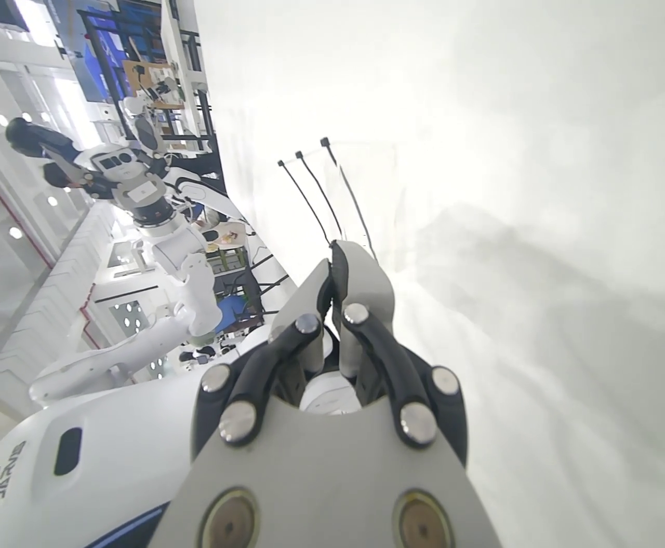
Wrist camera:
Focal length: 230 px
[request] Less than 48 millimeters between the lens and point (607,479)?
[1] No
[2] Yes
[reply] 1
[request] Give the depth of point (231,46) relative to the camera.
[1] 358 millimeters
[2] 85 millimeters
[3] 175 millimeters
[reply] 1
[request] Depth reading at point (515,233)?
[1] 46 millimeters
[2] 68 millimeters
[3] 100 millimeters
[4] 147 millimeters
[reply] 3
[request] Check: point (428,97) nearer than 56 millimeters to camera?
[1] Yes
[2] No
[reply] 2
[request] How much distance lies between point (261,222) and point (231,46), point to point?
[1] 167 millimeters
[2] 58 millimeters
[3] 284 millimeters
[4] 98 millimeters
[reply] 3
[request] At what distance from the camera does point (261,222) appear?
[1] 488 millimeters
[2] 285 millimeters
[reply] 1
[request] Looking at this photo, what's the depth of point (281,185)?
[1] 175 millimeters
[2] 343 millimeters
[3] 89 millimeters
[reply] 2
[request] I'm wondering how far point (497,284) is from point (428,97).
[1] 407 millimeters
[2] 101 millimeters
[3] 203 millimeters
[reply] 2
